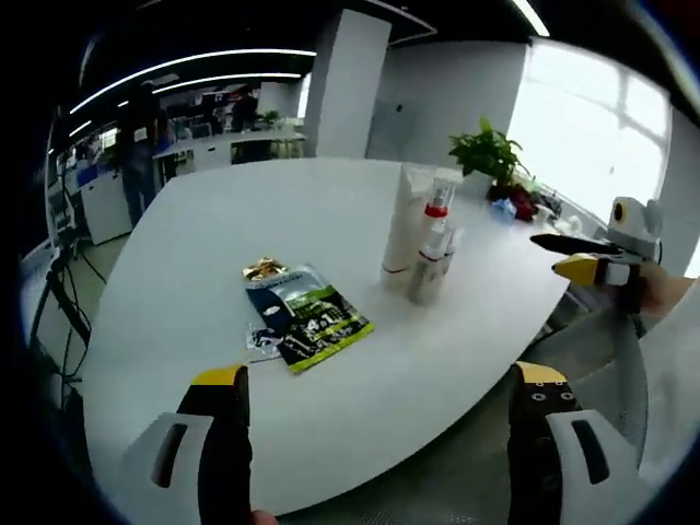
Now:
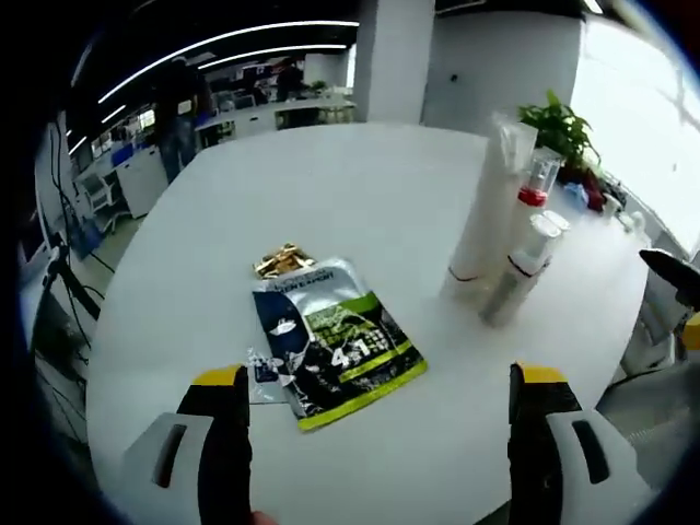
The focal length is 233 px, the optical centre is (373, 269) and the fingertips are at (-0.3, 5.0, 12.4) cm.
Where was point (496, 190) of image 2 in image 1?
[406, 210]
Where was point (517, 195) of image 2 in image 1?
[424, 211]
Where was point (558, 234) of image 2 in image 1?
[446, 230]
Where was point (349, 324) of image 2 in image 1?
[317, 305]
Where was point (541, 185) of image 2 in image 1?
[443, 203]
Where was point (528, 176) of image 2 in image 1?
[432, 198]
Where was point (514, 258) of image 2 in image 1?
[423, 251]
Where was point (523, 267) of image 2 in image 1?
[429, 255]
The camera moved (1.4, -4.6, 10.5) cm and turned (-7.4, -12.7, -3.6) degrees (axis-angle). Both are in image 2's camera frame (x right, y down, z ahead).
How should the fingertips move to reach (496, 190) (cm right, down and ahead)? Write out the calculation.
Same point in image 1: (406, 210)
Lens distortion: too large to triangulate
Depth by eye ≈ 14.9 cm
Right of the camera ≈ 9.2 cm
Down from the camera ≈ -5.9 cm
Offset = (right, down, depth) - fingertips = (9.2, -5.9, 14.9) - (-0.3, 5.0, 12.4) = (9.5, -10.9, 2.5) cm
Between the fingers? no
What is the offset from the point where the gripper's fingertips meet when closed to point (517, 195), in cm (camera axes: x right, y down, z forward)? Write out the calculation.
Same point in image 1: (424, 211)
Lens distortion: too large to triangulate
Depth by eye ≈ 17.1 cm
Right of the camera ≈ 13.0 cm
Down from the camera ≈ -6.7 cm
Offset = (right, down, depth) - fingertips = (13.0, -6.7, 17.1) - (-0.3, 5.0, 12.4) = (13.3, -11.7, 4.7) cm
Between the fingers? no
